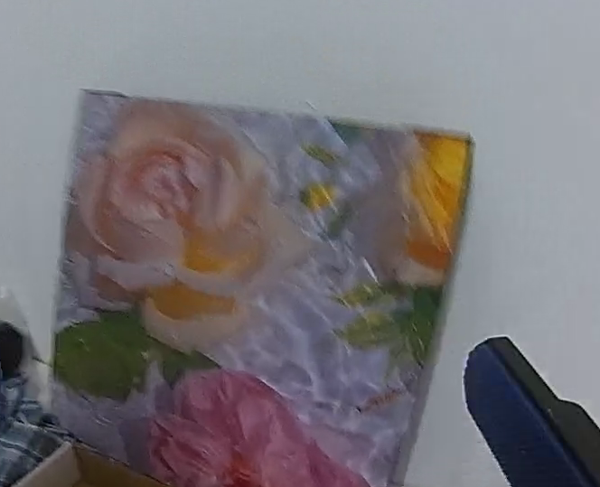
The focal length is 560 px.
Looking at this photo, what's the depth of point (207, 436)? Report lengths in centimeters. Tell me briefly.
Looks like 39.1 cm.
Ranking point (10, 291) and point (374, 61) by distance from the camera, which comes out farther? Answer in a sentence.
It's point (10, 291).
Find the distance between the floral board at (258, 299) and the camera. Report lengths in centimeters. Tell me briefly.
36.7 cm, roughly.
